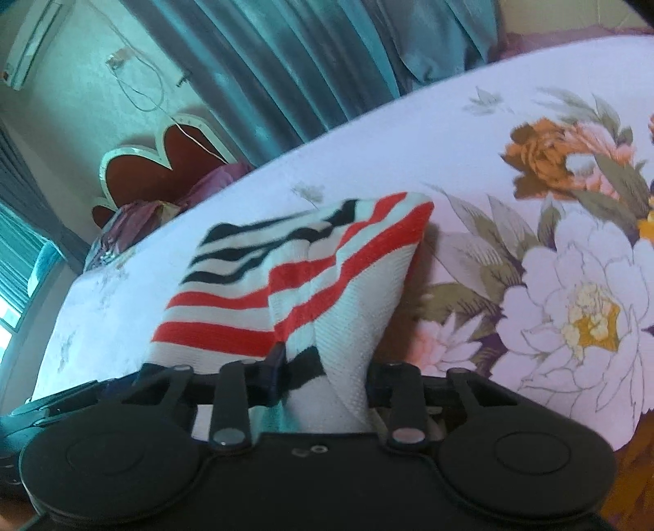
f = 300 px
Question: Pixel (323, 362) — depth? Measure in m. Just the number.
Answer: 0.11

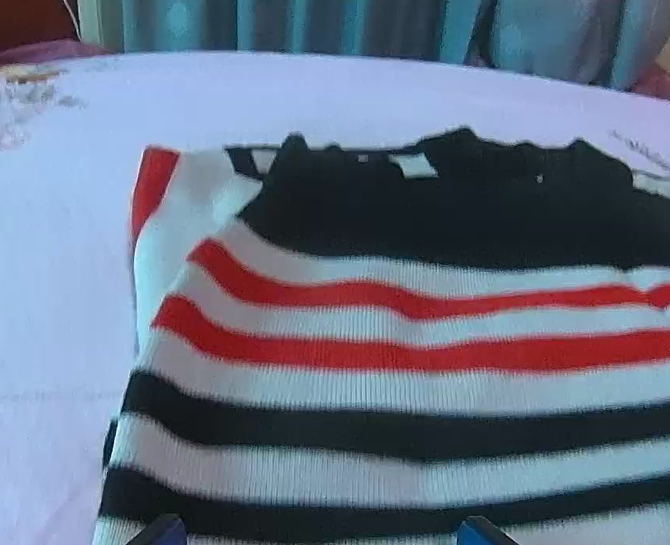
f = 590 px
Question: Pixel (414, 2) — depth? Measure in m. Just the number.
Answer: 1.44

